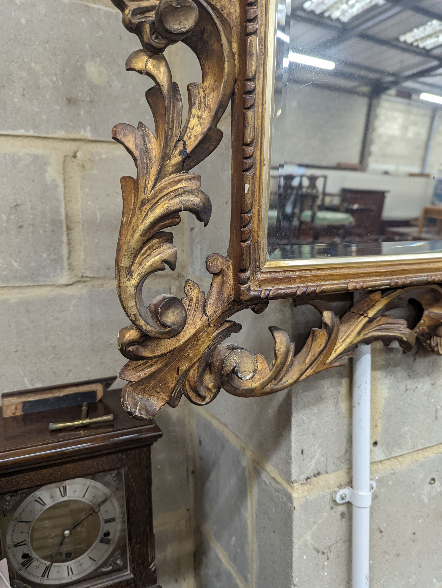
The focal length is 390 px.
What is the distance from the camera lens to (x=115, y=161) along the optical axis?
742 millimetres

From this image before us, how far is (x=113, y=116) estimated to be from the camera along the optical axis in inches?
28.5

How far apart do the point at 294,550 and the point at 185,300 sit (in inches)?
16.0

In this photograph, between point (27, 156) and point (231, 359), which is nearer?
point (231, 359)

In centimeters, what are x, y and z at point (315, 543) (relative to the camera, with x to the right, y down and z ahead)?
(14, 36, 57)

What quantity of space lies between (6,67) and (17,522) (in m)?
0.71

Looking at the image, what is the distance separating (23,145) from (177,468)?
2.37 ft

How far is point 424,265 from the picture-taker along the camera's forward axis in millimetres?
528

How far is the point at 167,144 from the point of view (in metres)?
0.37

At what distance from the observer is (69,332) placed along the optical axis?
2.45ft

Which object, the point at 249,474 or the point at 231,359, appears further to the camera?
the point at 249,474

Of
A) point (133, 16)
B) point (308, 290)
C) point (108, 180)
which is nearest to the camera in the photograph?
point (133, 16)

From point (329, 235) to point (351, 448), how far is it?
1.11ft

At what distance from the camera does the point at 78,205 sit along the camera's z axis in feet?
2.37

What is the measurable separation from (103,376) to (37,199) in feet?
1.16

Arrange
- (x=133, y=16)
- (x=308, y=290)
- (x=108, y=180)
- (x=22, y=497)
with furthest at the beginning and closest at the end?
(x=108, y=180) → (x=22, y=497) → (x=308, y=290) → (x=133, y=16)

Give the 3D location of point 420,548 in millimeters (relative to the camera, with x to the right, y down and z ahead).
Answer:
(333, 424, 657)

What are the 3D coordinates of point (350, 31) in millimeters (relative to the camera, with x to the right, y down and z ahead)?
(141, -285, 428)

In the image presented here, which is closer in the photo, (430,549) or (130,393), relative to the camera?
(130,393)

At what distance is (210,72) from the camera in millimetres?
380

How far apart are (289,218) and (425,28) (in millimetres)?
303

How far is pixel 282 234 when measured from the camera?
426 millimetres

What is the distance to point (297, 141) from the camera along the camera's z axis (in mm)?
424
